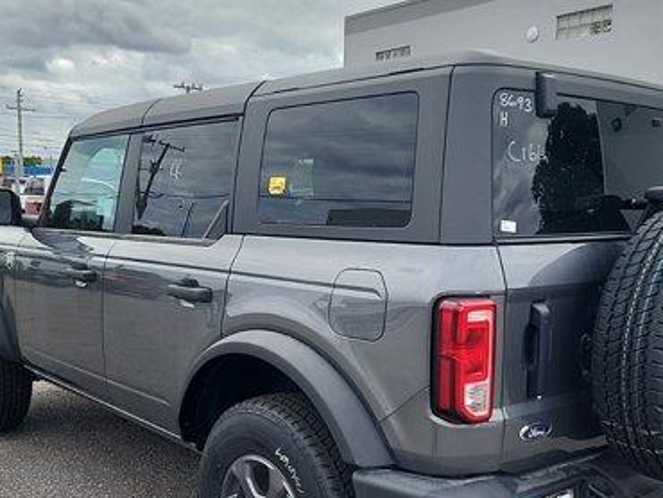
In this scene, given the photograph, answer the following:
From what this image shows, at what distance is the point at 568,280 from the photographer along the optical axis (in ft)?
7.79

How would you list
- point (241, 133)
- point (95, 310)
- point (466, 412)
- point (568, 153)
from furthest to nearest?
1. point (95, 310)
2. point (241, 133)
3. point (568, 153)
4. point (466, 412)

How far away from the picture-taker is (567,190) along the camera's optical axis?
8.47 ft

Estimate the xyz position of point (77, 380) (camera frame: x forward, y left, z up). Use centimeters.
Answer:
(394, 125, -65)

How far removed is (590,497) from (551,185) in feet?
3.14

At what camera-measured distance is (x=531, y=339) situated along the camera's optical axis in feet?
7.50

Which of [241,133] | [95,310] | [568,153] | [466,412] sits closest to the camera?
[466,412]

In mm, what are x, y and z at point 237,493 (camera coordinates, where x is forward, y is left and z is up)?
(2732, 326, -847)

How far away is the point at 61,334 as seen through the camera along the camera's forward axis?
157 inches

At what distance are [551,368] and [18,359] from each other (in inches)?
127

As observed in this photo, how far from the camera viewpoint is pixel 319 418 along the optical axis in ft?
8.34

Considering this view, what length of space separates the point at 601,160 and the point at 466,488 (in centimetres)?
122

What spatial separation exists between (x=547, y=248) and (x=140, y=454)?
9.93 feet

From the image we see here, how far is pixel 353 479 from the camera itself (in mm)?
2298

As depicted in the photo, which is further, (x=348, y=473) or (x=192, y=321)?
(x=192, y=321)

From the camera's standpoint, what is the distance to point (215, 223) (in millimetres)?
3112

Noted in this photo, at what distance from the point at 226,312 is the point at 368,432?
0.78 m

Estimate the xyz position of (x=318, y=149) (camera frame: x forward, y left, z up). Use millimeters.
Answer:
(2756, 45, 333)

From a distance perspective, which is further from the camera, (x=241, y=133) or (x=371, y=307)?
(x=241, y=133)

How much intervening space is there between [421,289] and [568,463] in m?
0.76

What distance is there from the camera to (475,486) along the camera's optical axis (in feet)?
7.17

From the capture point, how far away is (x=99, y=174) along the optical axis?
4.00 metres

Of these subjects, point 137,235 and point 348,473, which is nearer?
point 348,473
